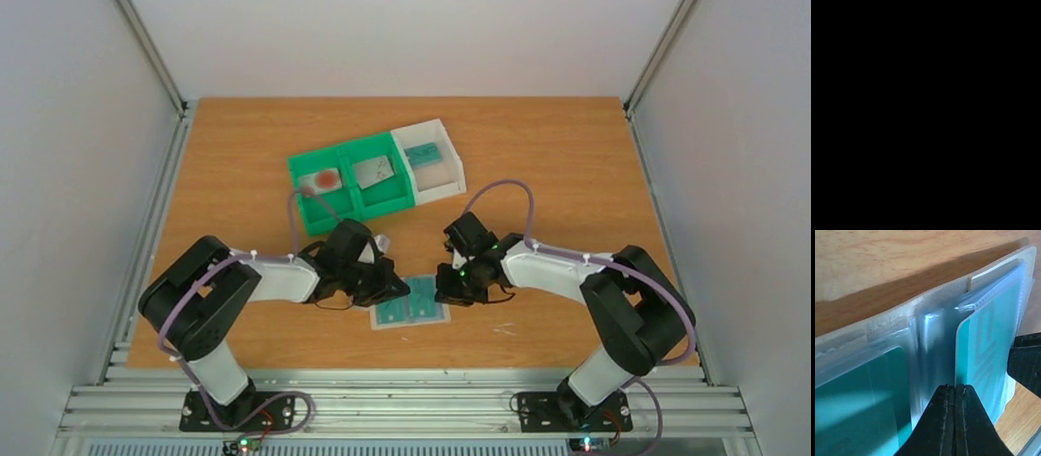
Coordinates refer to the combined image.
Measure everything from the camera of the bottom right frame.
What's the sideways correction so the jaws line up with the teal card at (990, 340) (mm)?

Right: 15 mm

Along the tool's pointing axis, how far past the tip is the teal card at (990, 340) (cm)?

Approximately 3 cm

